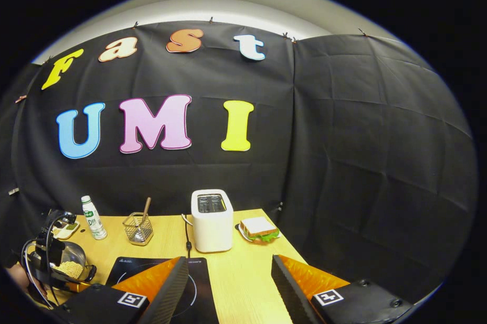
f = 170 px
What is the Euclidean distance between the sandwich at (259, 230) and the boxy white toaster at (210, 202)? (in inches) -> 8.3 inches
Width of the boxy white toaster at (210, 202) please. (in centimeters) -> 12.0 centimeters
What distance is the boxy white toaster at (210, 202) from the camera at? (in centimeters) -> 58.1 centimeters
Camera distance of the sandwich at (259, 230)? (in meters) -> 0.563 meters
